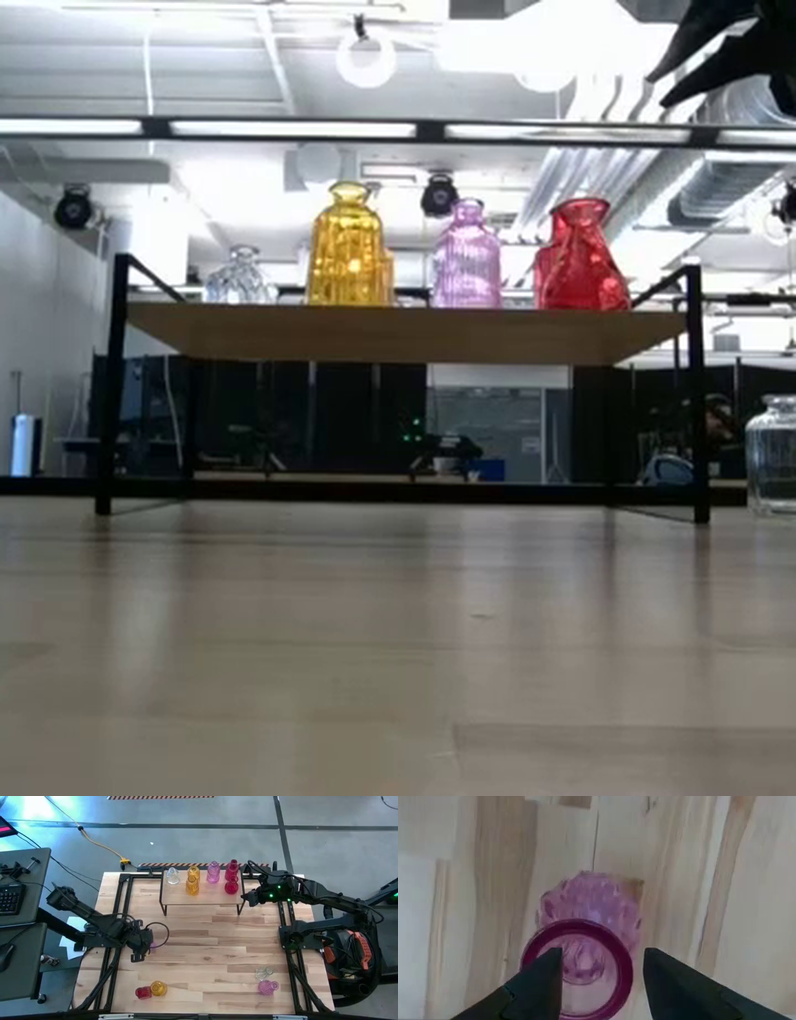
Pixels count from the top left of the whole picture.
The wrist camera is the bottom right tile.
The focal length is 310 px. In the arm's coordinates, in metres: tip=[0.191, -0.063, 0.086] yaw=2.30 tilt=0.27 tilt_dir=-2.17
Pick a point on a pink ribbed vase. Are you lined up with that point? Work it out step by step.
Pink ribbed vase: pixel (587, 901)
Spot straight below the gripper: (604, 924)
Error right in the picture ≈ -0.012 m
Error up in the picture ≈ 0.016 m
Picture right, in the arm's axes = (cos(yaw), sin(yaw)) = (cos(2.30), sin(2.30)) = (-0.666, 0.746)
Picture up, in the arm's axes = (-sin(yaw), cos(yaw)) = (-0.746, -0.666)
Move = error right × picture right + error up × picture up = -0.012 × (-0.666, 0.746) + 0.016 × (-0.746, -0.666) = (-0.004, -0.020) m
Target = tip + move = (0.191, -0.063) + (-0.004, -0.020) = (0.187, -0.083) m
Length of the move = √((-0.004)² + (-0.020)²) = 0.02040 m
Lined up (within 0.02 m)? 0.02040 ≥ 0.02, so no
